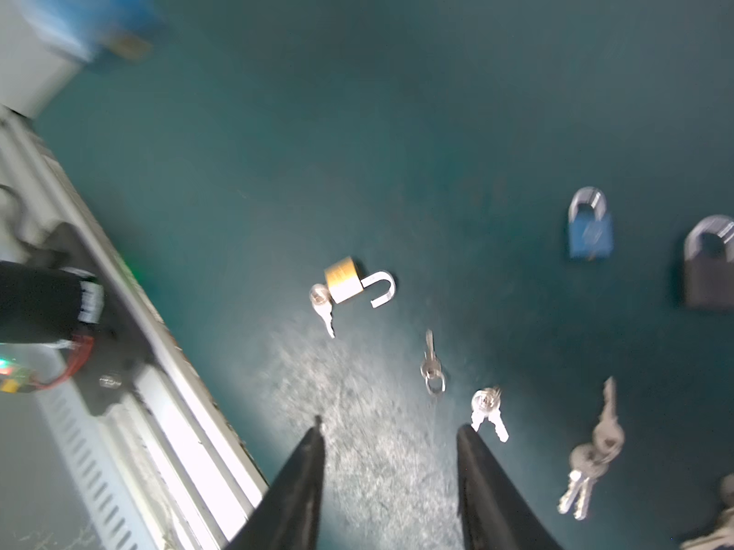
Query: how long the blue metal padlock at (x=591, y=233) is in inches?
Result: Around 2.1 inches long.
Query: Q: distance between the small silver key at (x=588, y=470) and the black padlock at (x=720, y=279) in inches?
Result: It comes to 5.3 inches.
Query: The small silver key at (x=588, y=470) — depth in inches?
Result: Somewhere near 7.4 inches.
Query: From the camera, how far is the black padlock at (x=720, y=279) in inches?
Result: About 7.4 inches from the camera.
